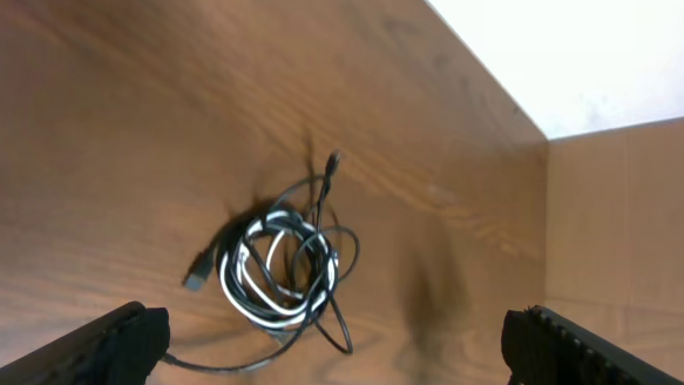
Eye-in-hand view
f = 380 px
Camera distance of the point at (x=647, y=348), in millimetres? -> about 770 mm
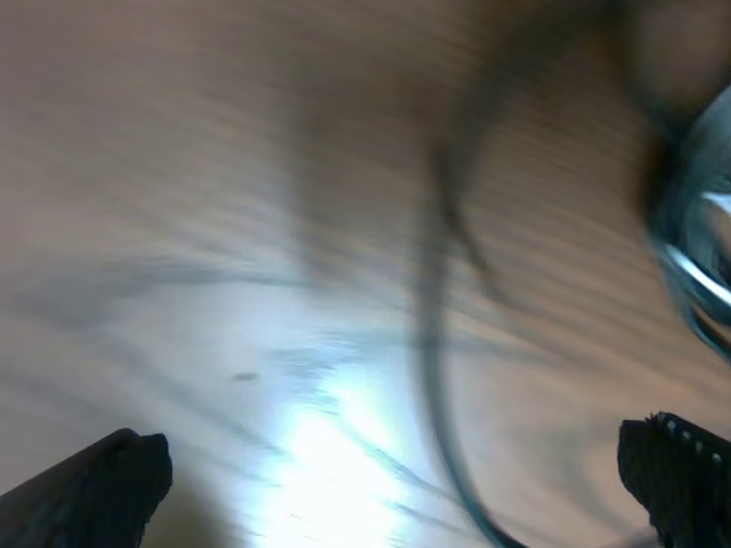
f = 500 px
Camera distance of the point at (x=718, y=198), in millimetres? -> about 182 mm
